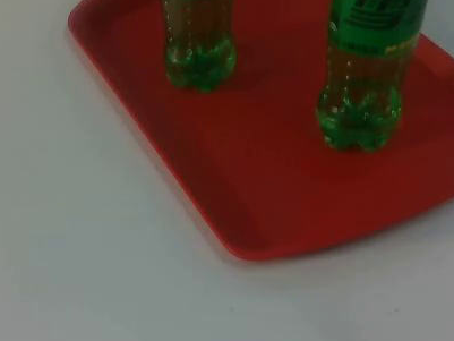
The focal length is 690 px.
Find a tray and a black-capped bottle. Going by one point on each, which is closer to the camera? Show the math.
Tray: at (262, 168), depth: about 53.0 cm
Black-capped bottle: at (370, 41), depth: about 45.3 cm
Comparison: 45.3 < 53.0
Closer to the camera: black-capped bottle
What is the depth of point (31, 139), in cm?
57.5
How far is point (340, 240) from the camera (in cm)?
46.4
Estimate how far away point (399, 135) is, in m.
0.538
